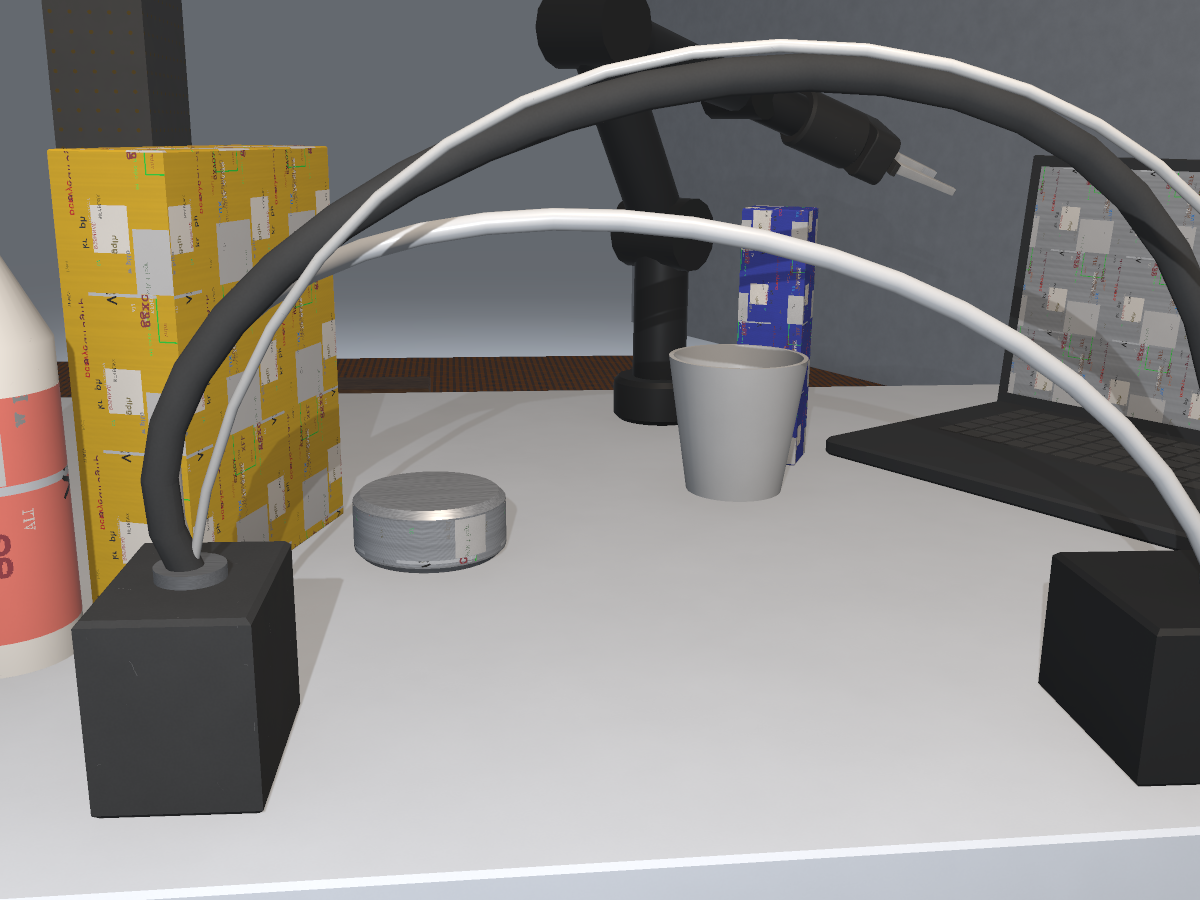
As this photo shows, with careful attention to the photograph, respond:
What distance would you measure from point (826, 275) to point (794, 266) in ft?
13.718

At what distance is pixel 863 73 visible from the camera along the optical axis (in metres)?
0.411

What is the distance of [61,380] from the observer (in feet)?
15.152

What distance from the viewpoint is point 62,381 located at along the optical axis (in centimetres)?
460.1

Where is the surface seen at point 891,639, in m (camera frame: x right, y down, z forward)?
(0.138, 0.089, 0.578)

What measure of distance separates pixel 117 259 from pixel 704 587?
0.327 m

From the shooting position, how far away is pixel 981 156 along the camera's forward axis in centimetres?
418.0

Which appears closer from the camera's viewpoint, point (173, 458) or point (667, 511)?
point (173, 458)

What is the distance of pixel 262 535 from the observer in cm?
65.2

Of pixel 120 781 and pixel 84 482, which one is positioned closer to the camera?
pixel 120 781

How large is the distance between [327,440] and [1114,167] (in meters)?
0.459

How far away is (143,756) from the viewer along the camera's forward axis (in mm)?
415

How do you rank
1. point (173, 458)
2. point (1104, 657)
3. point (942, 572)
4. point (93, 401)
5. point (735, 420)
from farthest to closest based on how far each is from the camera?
point (735, 420)
point (942, 572)
point (93, 401)
point (1104, 657)
point (173, 458)

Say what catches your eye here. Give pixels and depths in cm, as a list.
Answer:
- box (149, 303): 55.7 cm
- cup (736, 417): 76.5 cm

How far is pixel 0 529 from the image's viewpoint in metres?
0.512

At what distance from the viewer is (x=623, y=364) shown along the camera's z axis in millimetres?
5058

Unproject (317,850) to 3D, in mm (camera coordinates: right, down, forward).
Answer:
(-93, 132, 405)

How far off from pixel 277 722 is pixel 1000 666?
1.033 ft
